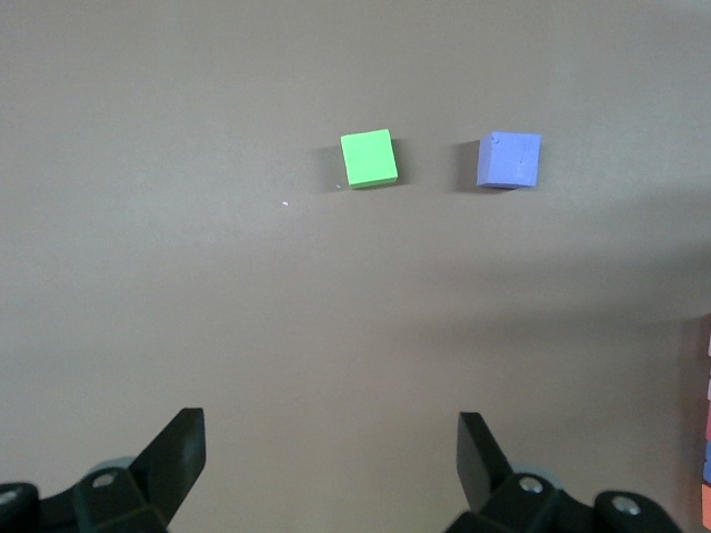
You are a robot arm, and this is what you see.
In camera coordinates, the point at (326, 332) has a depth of 24.1 inches.
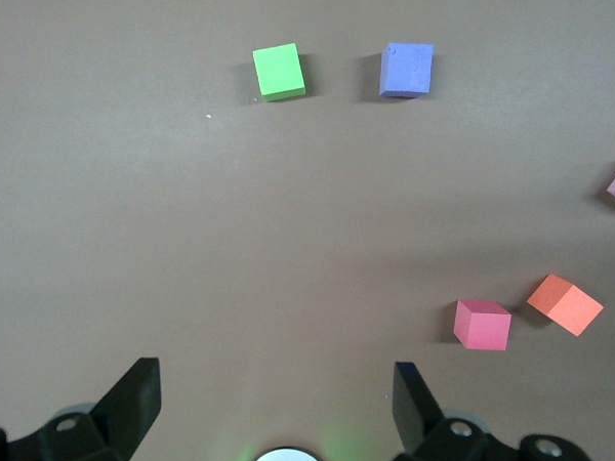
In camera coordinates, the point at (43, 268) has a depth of 25.9 inches.
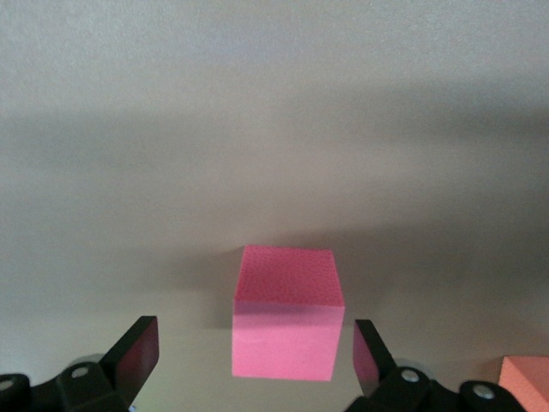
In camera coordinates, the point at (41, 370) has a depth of 11.3 inches.
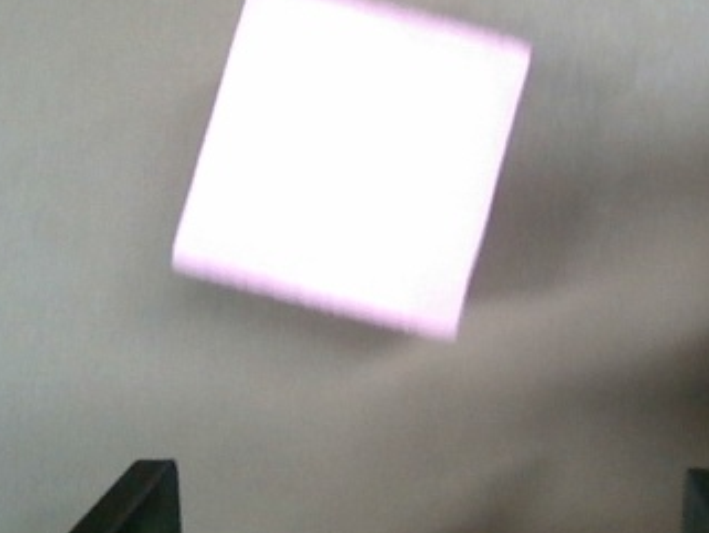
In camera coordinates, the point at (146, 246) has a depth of 9.5 inches.
